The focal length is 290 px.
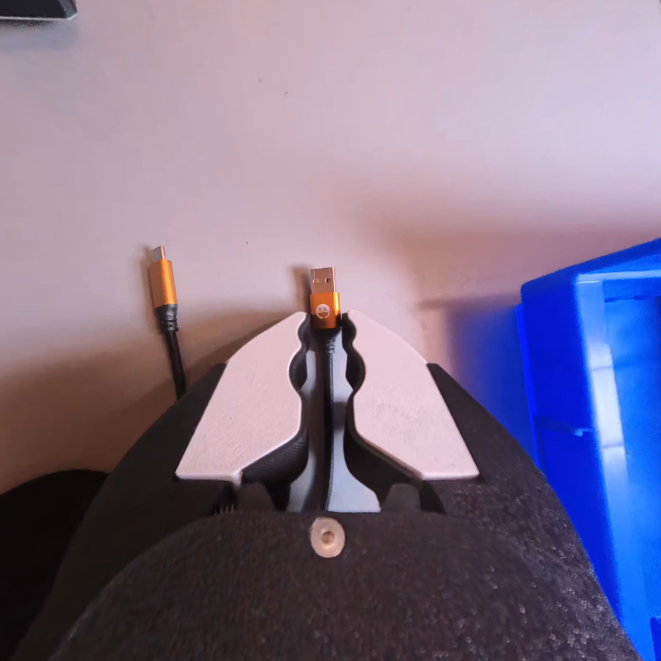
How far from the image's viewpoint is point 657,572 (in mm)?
170

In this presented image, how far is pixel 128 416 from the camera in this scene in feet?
0.43

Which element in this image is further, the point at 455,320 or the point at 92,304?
the point at 455,320

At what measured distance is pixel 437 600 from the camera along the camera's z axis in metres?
0.04

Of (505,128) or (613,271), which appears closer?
(613,271)

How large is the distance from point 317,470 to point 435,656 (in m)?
0.11

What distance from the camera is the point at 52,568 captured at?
10.6 centimetres

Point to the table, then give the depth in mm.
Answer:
[319,138], 156 mm

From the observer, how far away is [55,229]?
0.13m

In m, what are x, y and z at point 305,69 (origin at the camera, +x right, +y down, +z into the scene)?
(-0.014, -0.139, 0.157)

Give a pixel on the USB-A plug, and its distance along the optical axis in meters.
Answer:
[323,301], 0.140 meters

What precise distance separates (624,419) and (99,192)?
0.31 metres

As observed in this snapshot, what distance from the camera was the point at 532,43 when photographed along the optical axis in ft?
0.60

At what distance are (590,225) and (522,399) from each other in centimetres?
11.6

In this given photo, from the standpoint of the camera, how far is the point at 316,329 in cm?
14.5

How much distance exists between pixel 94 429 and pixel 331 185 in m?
0.16

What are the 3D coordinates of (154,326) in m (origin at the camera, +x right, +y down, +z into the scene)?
(-0.083, -0.002, 0.136)

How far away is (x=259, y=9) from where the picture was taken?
154 millimetres

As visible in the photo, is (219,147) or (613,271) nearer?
(613,271)
